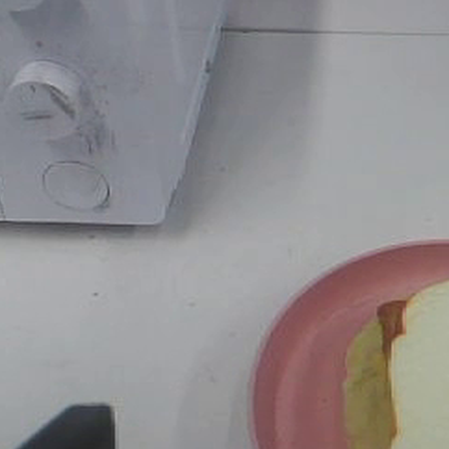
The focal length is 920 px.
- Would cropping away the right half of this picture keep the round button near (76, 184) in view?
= yes
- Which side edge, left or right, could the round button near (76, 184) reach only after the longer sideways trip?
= right
